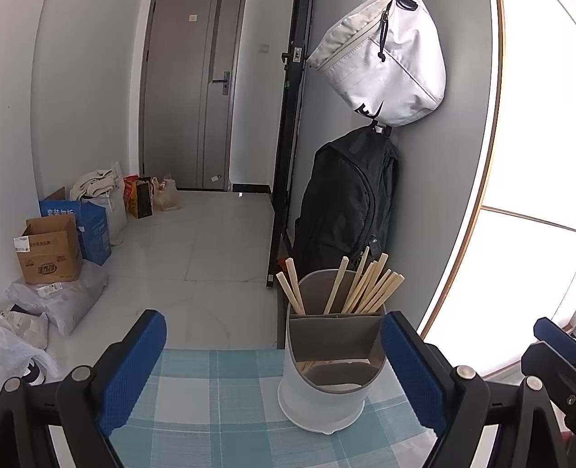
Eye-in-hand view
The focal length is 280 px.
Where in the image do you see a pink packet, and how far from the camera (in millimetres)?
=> I don't see a pink packet.
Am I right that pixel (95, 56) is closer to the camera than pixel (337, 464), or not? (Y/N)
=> N
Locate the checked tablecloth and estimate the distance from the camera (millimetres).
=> (204, 443), 246 mm
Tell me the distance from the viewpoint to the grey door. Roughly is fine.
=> 2056 mm
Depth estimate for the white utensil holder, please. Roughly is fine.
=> 240 mm
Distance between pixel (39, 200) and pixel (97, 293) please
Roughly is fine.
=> 552 mm
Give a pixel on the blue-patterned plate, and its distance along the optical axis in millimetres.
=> I can't answer that: there isn't a blue-patterned plate in the photo.
